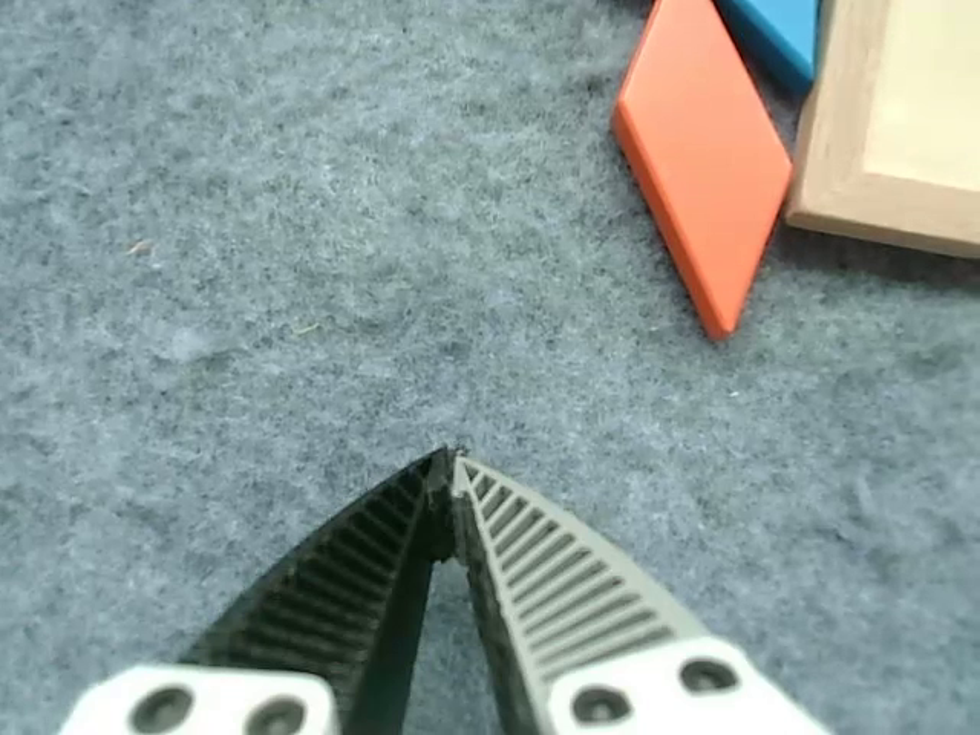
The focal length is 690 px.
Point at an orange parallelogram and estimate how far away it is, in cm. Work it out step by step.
Pixel: (705, 146)
Edges: (642, 191), (774, 130)
Span in pixels = √((774 - 642)² + (191 - 130)²) = 145 px
Real span ≈ 2.6 cm
Distance = focal length · real span / span in pixels = 690 · 2.6 / 145 = 12.4 cm
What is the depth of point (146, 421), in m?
0.140
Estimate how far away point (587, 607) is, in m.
0.086
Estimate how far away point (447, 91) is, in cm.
14.1
